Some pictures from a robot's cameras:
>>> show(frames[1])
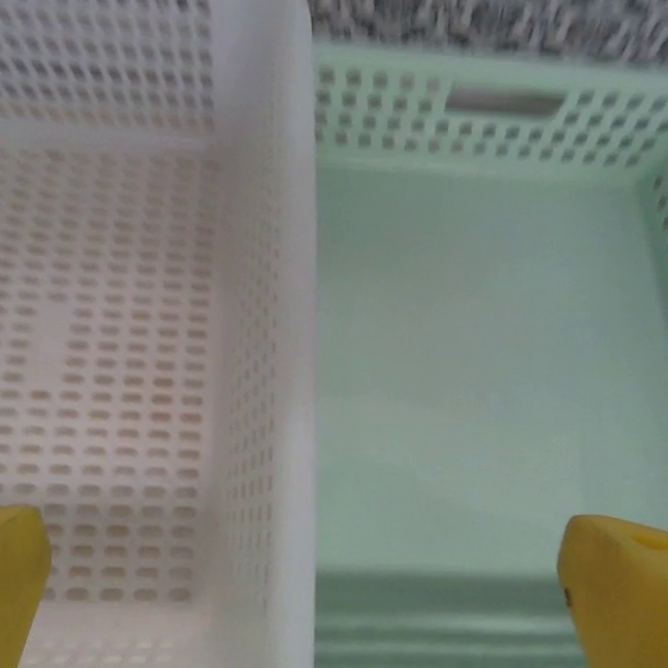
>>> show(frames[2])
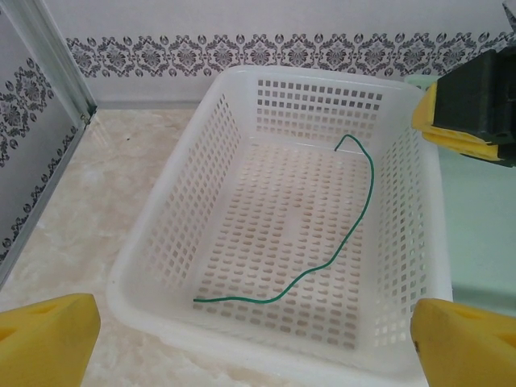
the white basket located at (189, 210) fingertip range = 27 centimeters
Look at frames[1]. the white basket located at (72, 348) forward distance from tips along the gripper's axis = 20 centimeters
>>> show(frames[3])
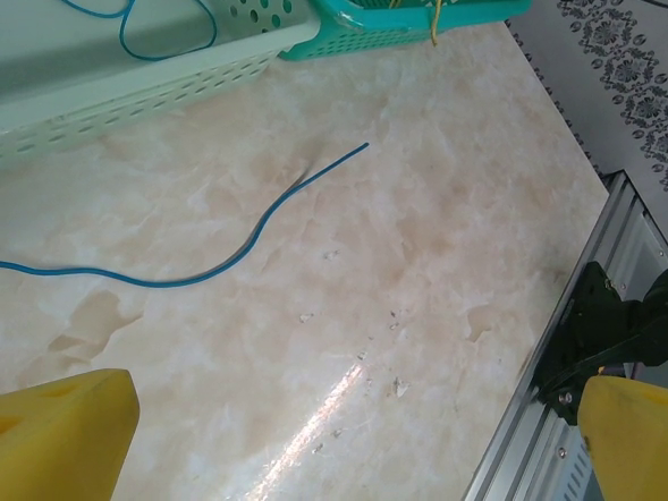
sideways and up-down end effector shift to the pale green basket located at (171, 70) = left by 9 centimeters / up by 5 centimeters
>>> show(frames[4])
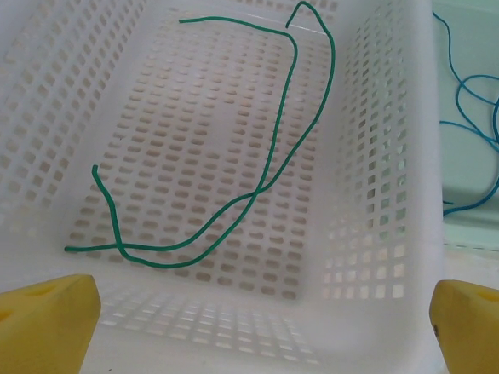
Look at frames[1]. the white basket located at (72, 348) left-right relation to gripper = left
